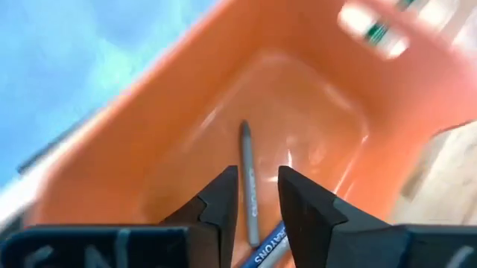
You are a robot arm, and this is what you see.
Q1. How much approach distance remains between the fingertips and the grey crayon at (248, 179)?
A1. Close to 5.5 centimetres.

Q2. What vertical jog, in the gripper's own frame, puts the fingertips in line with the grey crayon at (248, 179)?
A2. Go 3.2 centimetres down.

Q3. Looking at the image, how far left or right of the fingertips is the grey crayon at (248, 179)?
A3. 0.4 centimetres left, approximately.

